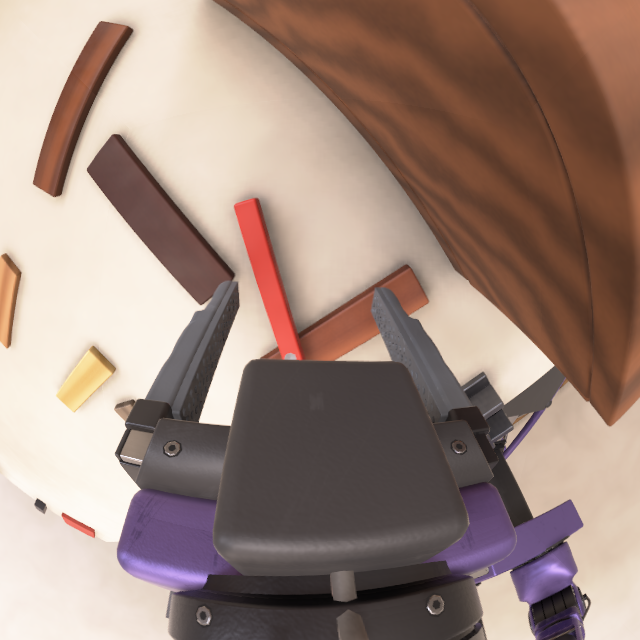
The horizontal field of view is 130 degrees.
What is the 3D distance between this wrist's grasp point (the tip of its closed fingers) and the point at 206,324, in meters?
0.068

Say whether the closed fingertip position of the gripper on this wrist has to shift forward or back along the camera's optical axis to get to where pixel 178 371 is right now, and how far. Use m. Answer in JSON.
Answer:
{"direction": "back", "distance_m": 0.080}

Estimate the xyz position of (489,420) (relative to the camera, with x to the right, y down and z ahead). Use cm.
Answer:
(20.9, 12.4, 28.9)

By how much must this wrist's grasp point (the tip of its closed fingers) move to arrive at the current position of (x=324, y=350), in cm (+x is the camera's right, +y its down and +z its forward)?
(1.2, 3.8, 5.0)

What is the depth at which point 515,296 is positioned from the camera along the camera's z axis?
108mm

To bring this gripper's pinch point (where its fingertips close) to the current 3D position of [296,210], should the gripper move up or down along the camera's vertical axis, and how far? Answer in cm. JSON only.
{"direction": "up", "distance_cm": 5.7}

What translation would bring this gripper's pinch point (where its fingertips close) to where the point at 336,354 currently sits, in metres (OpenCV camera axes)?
(0.021, 0.041, 0.053)

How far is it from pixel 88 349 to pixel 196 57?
0.273 metres

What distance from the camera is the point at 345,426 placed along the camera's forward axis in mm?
38

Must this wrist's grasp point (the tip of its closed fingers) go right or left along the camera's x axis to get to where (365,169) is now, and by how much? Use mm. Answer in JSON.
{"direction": "right", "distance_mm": 37}

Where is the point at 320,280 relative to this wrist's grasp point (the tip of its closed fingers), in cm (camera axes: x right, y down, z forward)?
(0.8, -1.4, 3.1)

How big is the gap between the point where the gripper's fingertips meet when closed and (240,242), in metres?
0.061

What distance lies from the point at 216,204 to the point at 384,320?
12.9 centimetres

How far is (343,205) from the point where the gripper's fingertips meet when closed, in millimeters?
65

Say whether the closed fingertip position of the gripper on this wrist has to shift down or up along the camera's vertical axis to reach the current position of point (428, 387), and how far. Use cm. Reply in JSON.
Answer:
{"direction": "down", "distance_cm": 3.8}

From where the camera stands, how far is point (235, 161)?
153mm

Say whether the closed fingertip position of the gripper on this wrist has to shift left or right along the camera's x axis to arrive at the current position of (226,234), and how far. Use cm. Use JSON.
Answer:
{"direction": "left", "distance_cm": 5.5}

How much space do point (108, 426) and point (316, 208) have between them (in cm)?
36.4

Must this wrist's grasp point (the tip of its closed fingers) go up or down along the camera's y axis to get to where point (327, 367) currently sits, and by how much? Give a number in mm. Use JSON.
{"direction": "down", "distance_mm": 23}

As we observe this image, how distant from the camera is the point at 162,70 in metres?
0.112
